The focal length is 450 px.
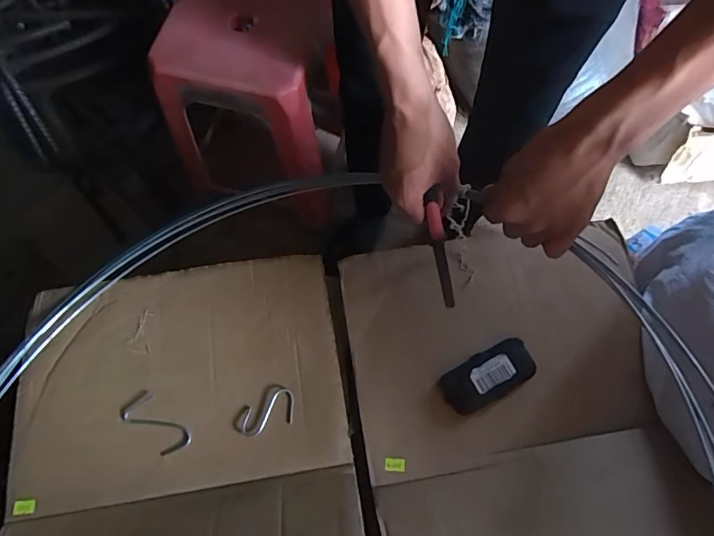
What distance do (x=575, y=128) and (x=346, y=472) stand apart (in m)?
0.399

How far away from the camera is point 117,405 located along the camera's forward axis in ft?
1.681

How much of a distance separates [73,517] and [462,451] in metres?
0.421

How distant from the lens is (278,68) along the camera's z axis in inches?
28.09

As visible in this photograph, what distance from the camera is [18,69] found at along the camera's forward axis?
76.7cm

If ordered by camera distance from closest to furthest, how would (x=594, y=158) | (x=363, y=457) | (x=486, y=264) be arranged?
(x=594, y=158), (x=363, y=457), (x=486, y=264)

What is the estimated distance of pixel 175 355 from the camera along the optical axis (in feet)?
1.746

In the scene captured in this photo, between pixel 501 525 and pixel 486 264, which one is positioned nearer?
pixel 501 525

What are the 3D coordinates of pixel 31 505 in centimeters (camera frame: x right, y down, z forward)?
(-34.5, 25.2, 47.8)

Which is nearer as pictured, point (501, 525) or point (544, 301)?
point (501, 525)

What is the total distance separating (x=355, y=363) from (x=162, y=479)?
0.244 meters

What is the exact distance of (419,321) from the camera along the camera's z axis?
549 mm

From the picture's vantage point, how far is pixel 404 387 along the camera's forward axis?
1.714ft

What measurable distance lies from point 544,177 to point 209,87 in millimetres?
557

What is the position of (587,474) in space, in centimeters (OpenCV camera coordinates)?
(24.4, 21.8, 47.6)

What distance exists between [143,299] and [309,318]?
8.12 inches

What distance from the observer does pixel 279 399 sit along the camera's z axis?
1.685 feet

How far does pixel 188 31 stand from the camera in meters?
0.734

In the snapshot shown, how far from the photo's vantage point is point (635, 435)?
49.9cm

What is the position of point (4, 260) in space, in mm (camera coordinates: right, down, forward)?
(-884, -18, 1130)

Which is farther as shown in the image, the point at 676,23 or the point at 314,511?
the point at 314,511

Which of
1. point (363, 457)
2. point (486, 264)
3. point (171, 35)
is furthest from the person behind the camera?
point (171, 35)

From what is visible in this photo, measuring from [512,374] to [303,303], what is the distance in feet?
0.842
